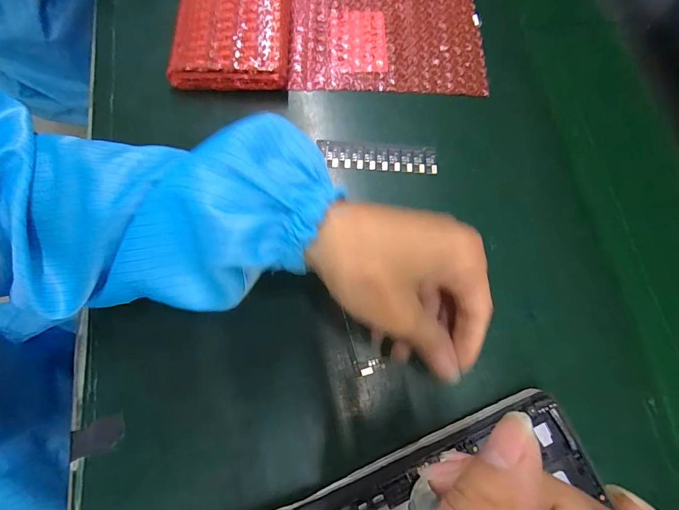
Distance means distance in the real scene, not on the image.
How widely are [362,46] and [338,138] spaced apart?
0.305ft

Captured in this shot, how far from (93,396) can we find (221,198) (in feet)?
0.583

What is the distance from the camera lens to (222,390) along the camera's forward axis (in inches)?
9.89

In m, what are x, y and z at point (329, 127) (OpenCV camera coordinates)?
(-0.008, -0.105, 0.307)

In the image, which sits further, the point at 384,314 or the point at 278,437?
the point at 278,437

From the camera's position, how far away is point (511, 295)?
0.285 m

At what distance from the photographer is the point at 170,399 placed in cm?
24.6

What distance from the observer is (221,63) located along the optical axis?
293 millimetres

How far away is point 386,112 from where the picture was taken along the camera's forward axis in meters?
0.314

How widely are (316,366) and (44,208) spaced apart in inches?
7.34

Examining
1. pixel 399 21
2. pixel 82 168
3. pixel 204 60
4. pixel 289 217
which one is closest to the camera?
pixel 289 217

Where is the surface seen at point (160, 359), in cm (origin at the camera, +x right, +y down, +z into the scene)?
(-12.1, 7.1, 25.2)

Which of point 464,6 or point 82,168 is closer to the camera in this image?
point 82,168

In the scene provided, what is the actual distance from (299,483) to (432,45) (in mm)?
363

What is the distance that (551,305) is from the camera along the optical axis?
0.278 metres

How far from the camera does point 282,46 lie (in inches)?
12.06

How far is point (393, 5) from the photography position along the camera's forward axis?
344 millimetres

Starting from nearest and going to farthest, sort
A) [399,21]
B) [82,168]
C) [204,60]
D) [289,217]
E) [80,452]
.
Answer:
[289,217], [82,168], [80,452], [204,60], [399,21]

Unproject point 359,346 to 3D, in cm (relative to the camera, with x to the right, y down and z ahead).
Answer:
(1.4, 6.4, 26.0)

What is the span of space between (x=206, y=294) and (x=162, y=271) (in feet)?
0.077

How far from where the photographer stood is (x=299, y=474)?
0.237 meters

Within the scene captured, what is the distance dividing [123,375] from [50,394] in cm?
14.9

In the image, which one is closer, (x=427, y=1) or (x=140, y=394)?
(x=140, y=394)
